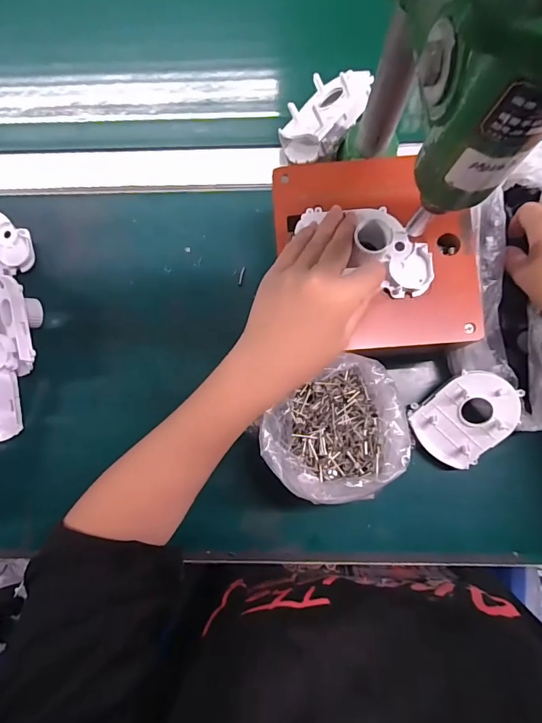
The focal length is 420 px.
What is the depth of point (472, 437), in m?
0.351
